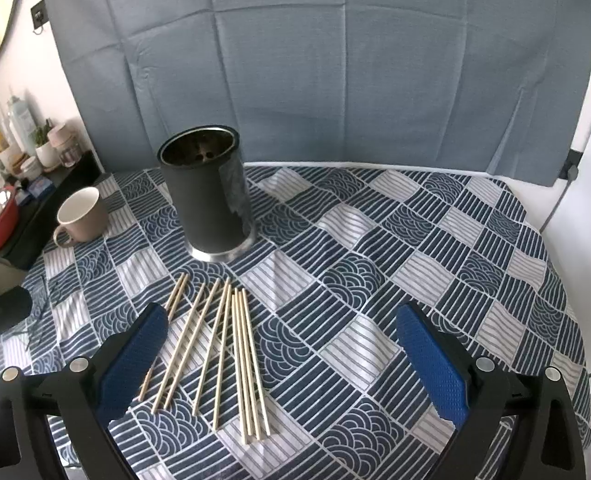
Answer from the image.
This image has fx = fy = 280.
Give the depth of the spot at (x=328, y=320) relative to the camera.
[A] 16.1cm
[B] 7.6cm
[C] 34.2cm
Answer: C
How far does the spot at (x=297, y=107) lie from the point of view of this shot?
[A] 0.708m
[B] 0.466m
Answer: B
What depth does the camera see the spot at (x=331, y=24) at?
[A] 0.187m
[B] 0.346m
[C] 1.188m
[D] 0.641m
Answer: B
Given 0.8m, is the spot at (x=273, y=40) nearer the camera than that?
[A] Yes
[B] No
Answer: A
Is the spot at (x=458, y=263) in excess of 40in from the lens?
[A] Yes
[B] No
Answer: B
